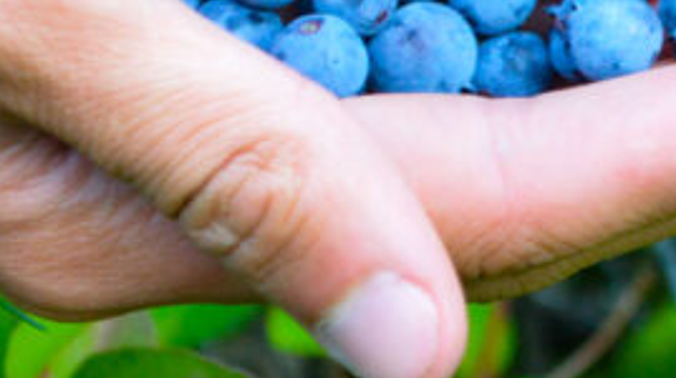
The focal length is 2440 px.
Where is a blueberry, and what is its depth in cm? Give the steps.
Pixel: (425, 51)
Edges: (369, 56), (475, 46)
Apparent span = √((475 − 369)² + (56 − 46)²) = 106 px
Actual span ≈ 1.3 cm
Depth = focal length × actual span ÷ apparent span = 2440 × 1.3 ÷ 106 = 29.9 cm
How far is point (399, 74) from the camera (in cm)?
29.3
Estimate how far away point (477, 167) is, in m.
0.276
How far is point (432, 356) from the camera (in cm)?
25.1
